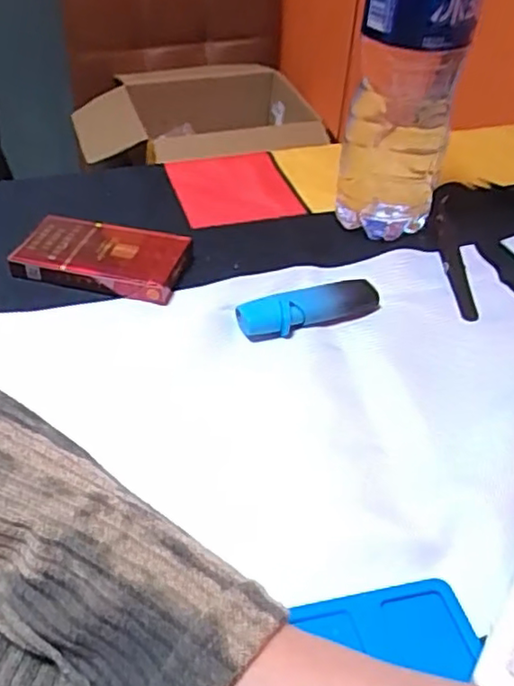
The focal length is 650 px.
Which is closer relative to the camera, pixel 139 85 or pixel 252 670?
pixel 252 670

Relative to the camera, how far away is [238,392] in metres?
0.360

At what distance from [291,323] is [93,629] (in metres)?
0.210

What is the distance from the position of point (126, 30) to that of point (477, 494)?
1.339 metres

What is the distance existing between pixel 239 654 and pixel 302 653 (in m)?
0.019

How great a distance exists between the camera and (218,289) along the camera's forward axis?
0.403 metres

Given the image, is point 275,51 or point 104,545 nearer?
point 104,545

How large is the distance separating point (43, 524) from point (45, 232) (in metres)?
0.255

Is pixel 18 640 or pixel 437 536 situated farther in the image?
pixel 437 536

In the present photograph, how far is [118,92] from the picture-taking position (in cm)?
113.4

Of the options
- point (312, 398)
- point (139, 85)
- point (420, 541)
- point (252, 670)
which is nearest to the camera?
point (252, 670)

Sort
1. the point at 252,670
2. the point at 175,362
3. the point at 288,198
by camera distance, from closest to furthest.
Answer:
the point at 252,670
the point at 175,362
the point at 288,198

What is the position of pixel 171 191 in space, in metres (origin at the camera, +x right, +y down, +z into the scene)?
(-0.064, -0.112, 0.485)

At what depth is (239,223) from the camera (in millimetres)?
468

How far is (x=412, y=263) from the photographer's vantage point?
42.2 centimetres

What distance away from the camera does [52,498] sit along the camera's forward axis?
0.210 meters

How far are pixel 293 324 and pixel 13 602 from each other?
210mm

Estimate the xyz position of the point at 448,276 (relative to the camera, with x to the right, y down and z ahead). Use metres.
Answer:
(0.119, -0.041, 0.420)

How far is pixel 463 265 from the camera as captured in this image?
425 mm

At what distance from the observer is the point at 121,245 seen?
40.5 cm

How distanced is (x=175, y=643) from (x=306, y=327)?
0.217 meters

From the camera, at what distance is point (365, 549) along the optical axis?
0.848 feet

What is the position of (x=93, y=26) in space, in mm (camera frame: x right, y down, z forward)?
(-341, -651, 1356)
